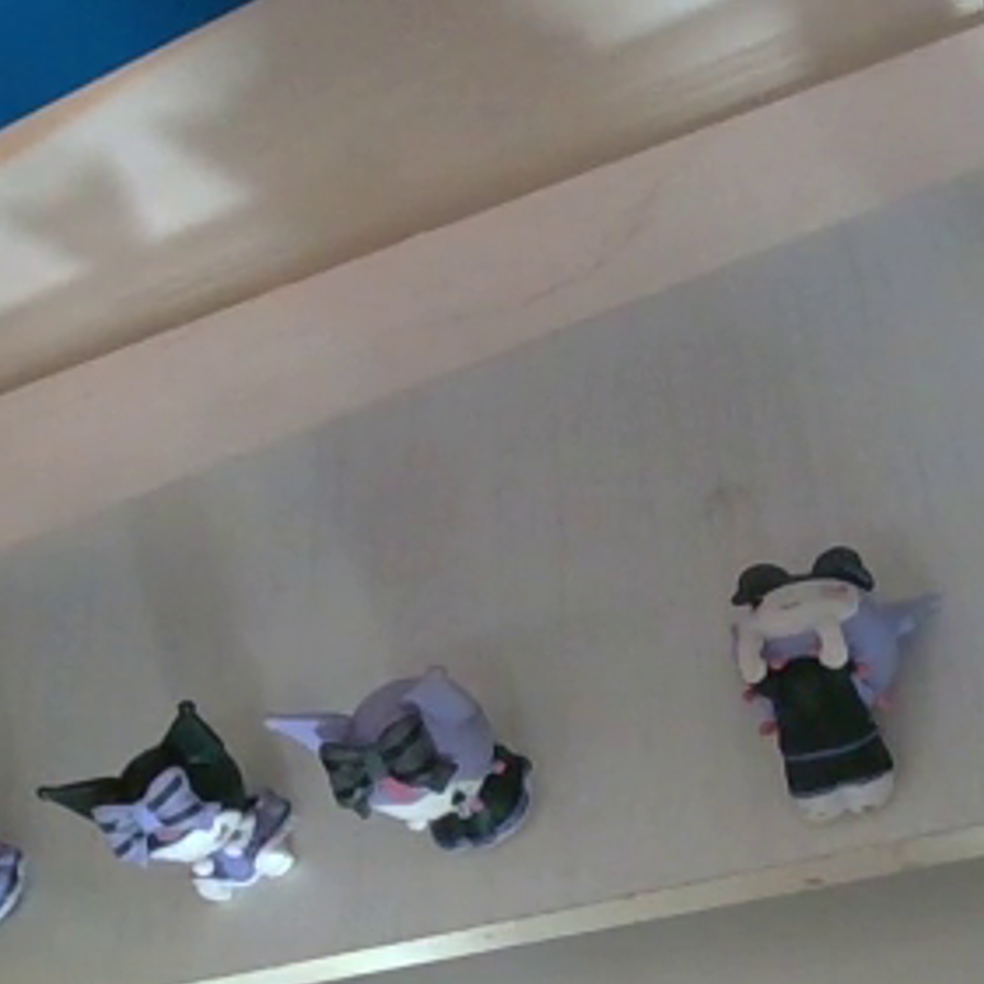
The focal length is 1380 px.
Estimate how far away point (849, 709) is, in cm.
30.2
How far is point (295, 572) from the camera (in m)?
0.455
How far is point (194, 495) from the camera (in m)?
0.507
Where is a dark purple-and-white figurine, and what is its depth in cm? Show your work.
Pixel: (418, 758)
Opposite edges: (354, 810), (472, 701)
Span in the image = √((472 - 354)² + (810 - 701)²) = 161 px
Actual span ≈ 3.9 cm
Depth = focal length · actual span / span in the image = 1380 · 3.9 / 161 = 33.4 cm
